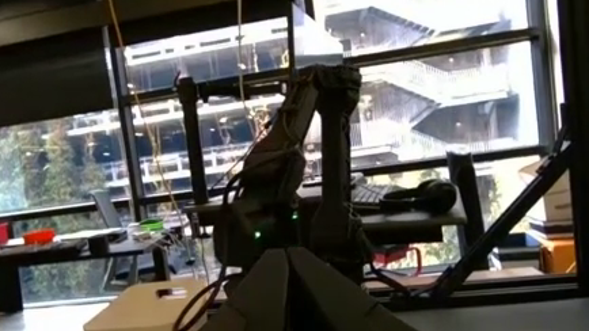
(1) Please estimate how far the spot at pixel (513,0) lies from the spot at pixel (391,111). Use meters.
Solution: About 1.069 m.
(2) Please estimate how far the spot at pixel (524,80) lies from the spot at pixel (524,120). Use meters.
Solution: About 0.270 m.
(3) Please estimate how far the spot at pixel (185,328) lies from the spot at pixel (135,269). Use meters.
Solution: About 2.361 m.
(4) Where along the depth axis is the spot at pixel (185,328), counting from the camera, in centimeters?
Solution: 56.7 cm.
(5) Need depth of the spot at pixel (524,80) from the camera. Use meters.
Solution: Roughly 3.254 m.
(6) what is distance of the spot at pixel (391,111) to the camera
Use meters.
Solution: Maybe 3.284 m.
